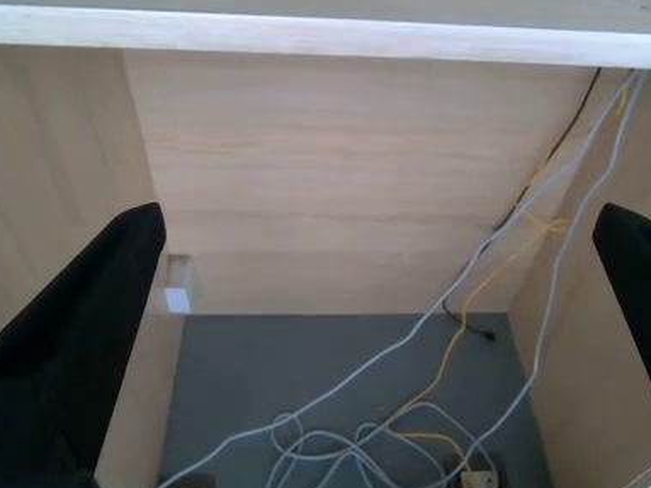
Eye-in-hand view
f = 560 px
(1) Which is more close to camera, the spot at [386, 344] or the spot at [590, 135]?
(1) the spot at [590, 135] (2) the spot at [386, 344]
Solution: 1
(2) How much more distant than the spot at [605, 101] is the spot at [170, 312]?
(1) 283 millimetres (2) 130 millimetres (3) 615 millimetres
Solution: 1
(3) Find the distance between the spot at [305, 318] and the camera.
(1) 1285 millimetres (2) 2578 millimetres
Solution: 1
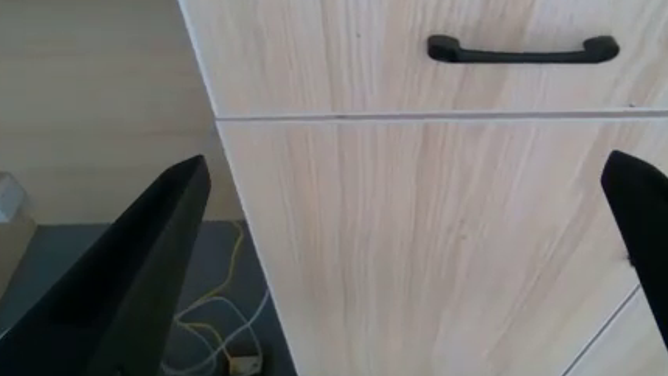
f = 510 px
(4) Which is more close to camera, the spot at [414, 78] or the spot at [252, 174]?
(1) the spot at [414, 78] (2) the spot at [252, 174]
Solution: 1
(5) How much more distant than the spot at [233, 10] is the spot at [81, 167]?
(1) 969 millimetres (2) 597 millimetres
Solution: 1
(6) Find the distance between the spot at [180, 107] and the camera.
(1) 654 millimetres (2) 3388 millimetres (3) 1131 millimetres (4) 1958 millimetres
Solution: 3
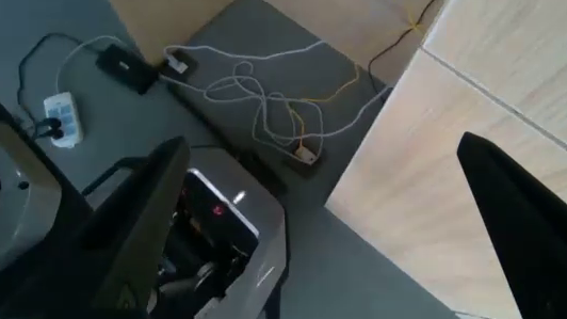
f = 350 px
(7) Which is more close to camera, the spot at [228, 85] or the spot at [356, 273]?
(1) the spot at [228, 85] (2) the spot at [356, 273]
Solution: 2
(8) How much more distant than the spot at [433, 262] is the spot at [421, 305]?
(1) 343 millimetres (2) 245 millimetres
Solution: 2
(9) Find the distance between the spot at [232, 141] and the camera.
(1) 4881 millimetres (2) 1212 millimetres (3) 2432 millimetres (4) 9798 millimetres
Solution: 2
